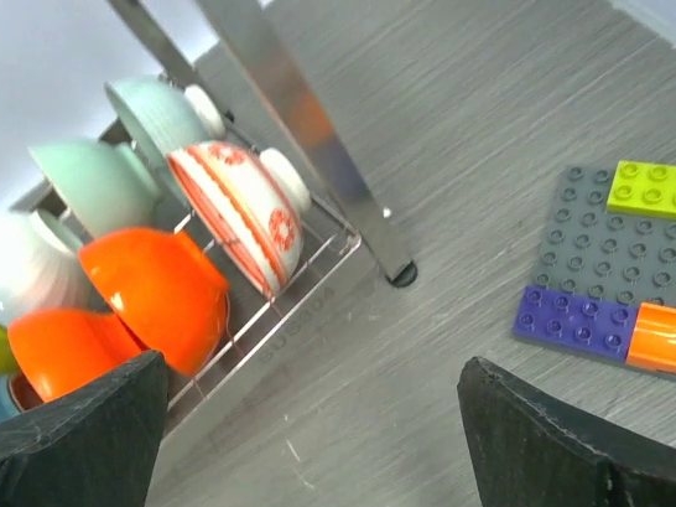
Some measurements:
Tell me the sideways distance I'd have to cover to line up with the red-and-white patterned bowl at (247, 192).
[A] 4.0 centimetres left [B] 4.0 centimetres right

A

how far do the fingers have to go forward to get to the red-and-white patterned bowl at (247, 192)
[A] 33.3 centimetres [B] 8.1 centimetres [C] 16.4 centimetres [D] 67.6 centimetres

C

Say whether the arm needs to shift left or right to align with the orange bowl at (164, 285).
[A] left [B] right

A

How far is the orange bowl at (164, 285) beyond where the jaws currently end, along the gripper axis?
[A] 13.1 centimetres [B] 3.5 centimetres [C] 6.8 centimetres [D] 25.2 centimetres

A

